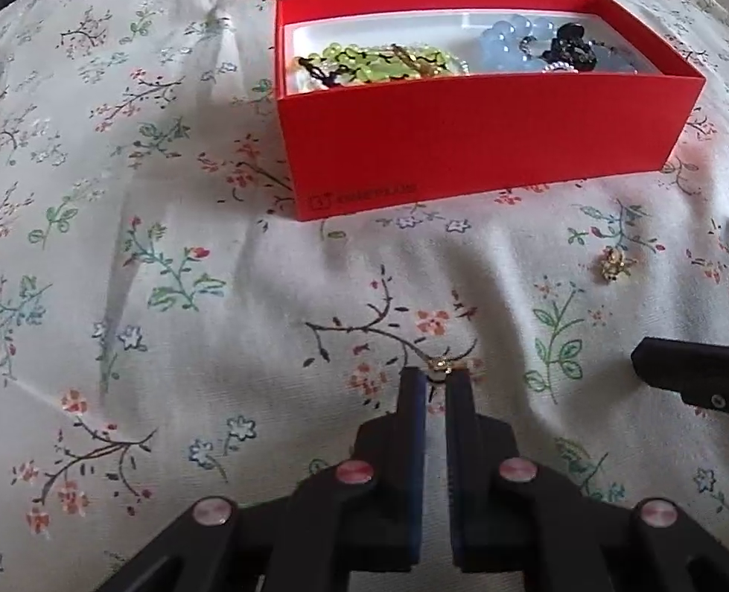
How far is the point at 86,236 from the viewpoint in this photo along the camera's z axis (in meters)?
0.168

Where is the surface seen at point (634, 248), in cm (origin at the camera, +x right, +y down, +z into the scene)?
(10.5, -1.8, 15.6)

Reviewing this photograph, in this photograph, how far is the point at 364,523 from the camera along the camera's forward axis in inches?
2.88

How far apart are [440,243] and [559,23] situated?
0.144 m

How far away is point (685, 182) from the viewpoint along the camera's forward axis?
0.176 meters

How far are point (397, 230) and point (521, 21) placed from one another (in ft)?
0.409

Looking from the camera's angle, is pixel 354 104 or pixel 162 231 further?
pixel 162 231

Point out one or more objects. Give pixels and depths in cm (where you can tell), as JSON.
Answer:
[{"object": "red box", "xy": [473, 156], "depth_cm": 16.3}, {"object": "small gold earring", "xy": [439, 364]}, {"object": "bedspread", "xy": [79, 320], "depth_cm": 14.8}]

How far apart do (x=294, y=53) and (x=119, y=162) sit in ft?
0.323

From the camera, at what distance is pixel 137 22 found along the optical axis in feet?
0.904

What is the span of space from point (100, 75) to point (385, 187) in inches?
8.91

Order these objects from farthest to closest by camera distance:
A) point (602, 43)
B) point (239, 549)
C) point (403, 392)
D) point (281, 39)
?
point (602, 43) → point (281, 39) → point (403, 392) → point (239, 549)

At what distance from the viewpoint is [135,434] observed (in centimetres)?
12.7

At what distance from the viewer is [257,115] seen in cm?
21.3

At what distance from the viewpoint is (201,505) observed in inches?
2.85

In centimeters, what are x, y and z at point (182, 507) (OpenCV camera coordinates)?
(-5.4, 6.1, 11.6)

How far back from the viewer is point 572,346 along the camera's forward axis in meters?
0.139

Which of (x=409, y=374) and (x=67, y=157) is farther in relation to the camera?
(x=67, y=157)
